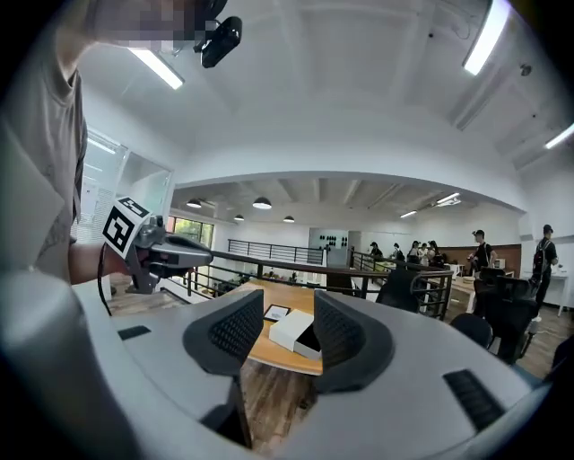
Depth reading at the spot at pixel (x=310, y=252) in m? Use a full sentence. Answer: The z-distance from the camera to the spot at pixel (x=310, y=252) is 6.58 meters.
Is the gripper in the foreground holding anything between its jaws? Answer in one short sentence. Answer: No, the gripper doesn't appear to be holding anything.
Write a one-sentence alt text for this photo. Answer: Fisheye view past two dark gripper jaws toward a wooden table in a bright, white-walled indoor space, with a person holding a device on the left and other people in the background.
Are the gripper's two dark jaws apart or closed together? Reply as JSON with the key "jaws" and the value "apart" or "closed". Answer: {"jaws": "apart"}
